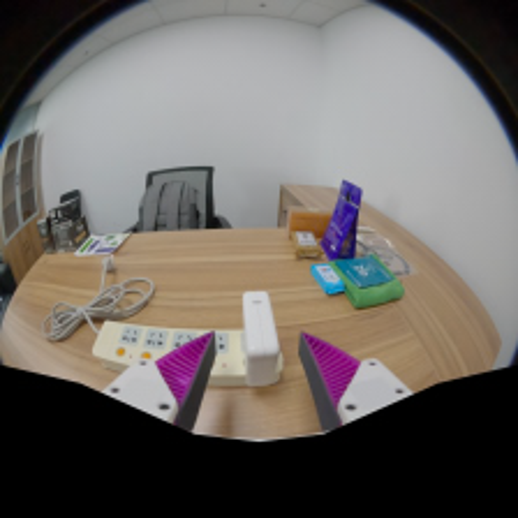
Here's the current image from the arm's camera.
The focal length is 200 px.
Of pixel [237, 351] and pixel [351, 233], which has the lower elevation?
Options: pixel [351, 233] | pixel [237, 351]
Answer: pixel [237, 351]
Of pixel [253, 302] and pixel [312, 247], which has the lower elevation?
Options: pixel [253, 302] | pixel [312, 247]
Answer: pixel [312, 247]
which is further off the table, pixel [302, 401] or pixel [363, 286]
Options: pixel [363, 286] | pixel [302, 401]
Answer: pixel [363, 286]
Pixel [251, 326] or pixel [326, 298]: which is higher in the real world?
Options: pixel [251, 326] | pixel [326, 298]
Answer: pixel [251, 326]
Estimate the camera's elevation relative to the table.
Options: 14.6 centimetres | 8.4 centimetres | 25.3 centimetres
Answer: 25.3 centimetres
